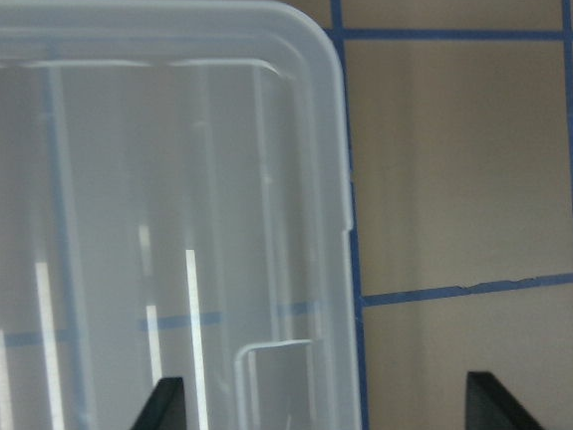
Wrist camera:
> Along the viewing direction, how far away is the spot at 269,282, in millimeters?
407 mm
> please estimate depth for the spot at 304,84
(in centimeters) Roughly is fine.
41 cm
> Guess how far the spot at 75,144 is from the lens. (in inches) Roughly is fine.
15 in
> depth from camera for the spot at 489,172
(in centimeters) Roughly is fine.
44 cm
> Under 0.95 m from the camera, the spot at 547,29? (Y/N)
Y
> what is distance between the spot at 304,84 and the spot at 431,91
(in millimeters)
121 mm
